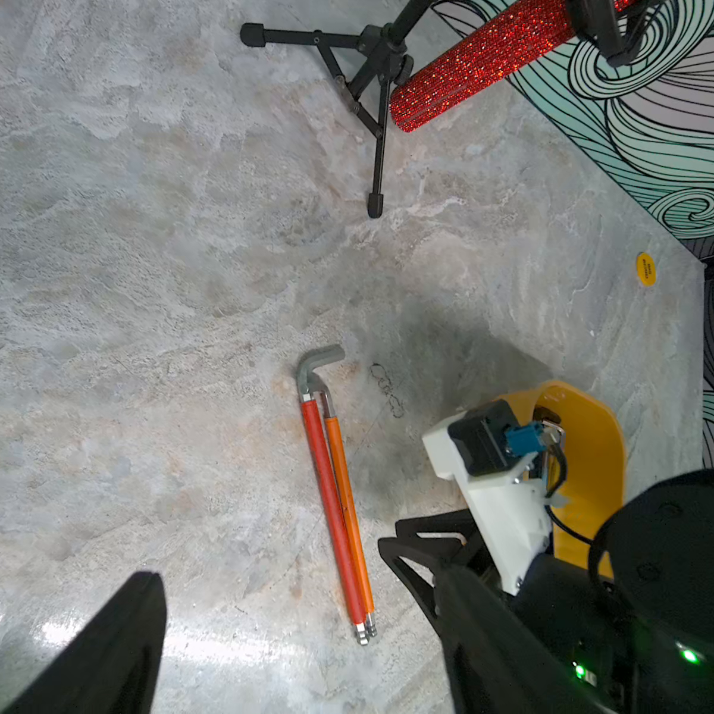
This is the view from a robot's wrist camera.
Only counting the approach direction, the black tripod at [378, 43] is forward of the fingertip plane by 34.7 centimetres.
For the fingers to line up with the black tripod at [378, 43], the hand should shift 6.4 centimetres to the right.
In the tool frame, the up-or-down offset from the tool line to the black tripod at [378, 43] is 16.0 centimetres up.
